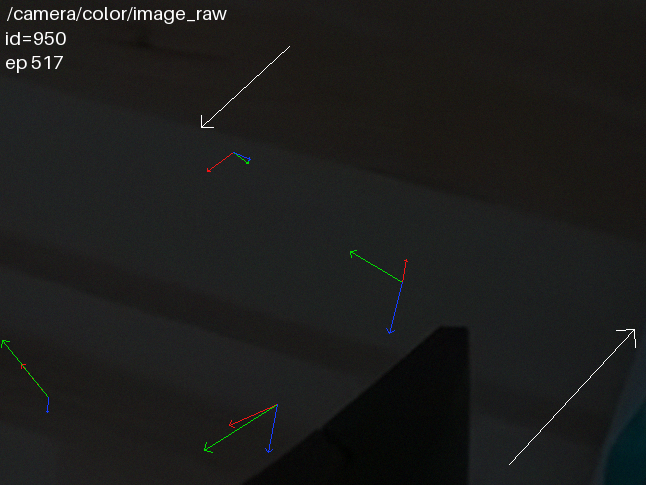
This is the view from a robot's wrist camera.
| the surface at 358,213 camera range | 0.158 m |
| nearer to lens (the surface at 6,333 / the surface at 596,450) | The surface at 596,450 |
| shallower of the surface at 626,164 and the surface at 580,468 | The surface at 626,164 |
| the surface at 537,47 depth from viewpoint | 0.132 m |
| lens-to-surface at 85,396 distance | 0.208 m |
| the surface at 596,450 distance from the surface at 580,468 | 0.006 m |
